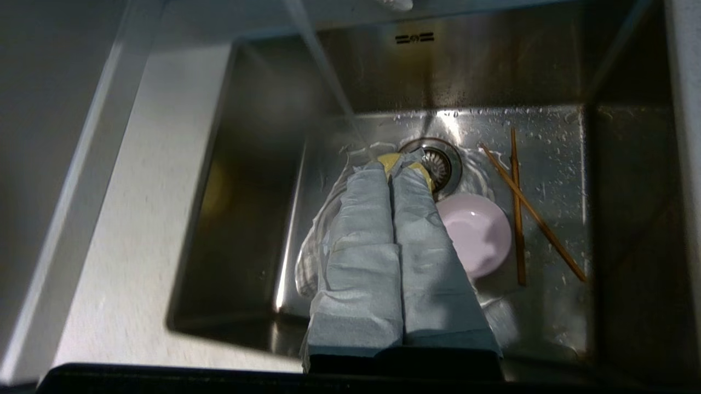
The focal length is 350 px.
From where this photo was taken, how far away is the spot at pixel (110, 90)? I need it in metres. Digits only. 0.510
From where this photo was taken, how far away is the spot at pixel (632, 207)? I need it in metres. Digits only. 0.378
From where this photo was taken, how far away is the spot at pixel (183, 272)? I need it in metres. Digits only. 0.422
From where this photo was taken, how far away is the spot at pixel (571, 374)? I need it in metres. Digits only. 0.420
